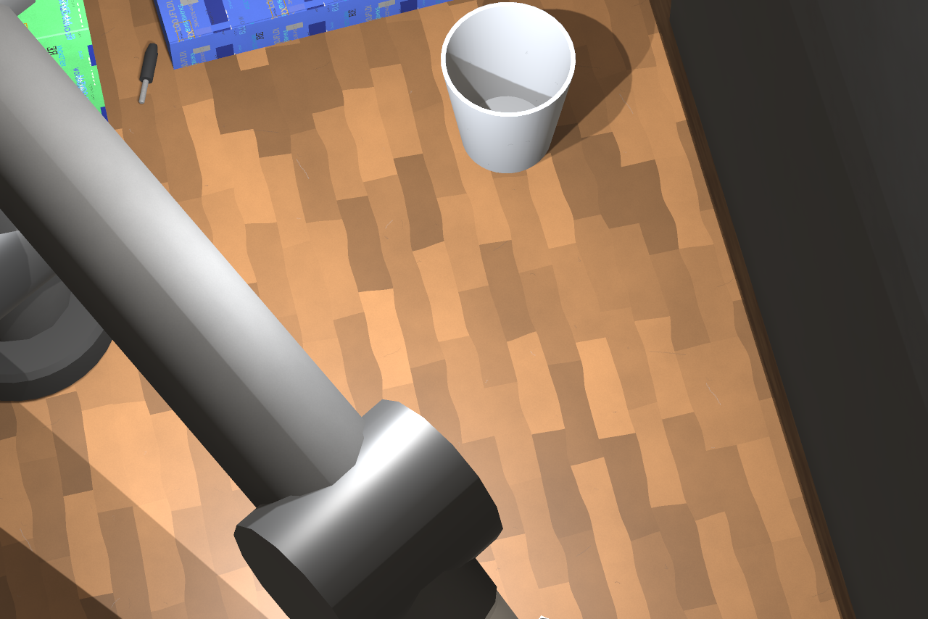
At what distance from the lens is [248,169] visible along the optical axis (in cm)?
202.1

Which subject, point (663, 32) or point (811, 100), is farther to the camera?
point (663, 32)

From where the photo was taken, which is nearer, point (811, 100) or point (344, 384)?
point (344, 384)

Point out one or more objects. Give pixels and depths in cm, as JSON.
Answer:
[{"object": "cup", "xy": [507, 78], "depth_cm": 202.7}]

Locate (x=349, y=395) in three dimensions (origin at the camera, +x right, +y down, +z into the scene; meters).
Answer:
(-0.074, 0.056, 1.944)

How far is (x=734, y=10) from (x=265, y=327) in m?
1.100

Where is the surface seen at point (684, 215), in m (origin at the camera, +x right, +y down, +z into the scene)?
(0.147, -0.063, 2.004)

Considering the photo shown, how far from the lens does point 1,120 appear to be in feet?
5.323

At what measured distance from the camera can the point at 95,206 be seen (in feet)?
5.313

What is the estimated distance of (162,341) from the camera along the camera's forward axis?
1.619 m

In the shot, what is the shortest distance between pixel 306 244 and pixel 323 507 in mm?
420

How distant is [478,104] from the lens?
203.7 centimetres

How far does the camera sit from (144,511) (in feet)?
6.255

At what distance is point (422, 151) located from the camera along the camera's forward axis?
6.650 feet

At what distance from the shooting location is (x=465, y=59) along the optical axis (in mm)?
1990

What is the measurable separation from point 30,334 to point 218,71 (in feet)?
0.821

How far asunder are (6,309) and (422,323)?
0.927ft

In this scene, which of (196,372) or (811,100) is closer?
(196,372)
